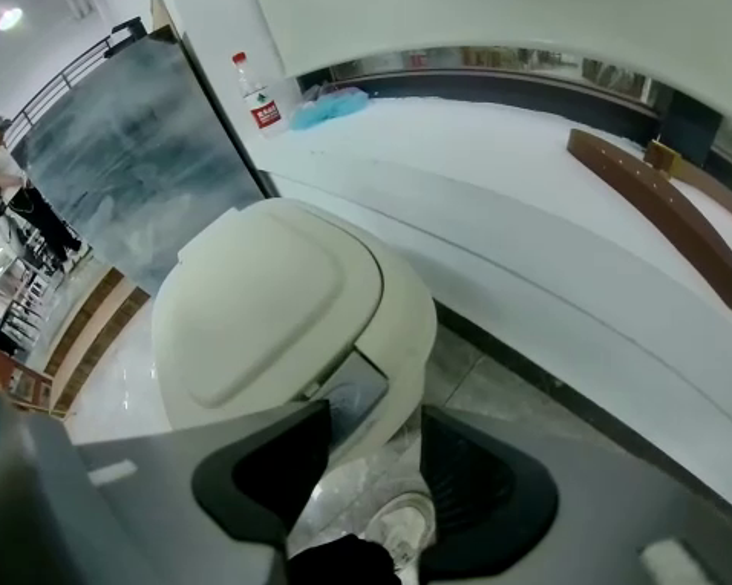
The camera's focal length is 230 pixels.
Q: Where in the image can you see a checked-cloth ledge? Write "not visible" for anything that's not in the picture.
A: not visible
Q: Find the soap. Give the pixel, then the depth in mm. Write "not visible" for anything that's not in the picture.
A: not visible
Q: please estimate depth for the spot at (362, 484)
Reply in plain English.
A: 382 millimetres, roughly.
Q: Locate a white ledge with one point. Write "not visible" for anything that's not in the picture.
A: (526, 199)
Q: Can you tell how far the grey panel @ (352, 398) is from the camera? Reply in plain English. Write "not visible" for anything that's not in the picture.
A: The camera is 111 millimetres from the grey panel @ (352, 398).
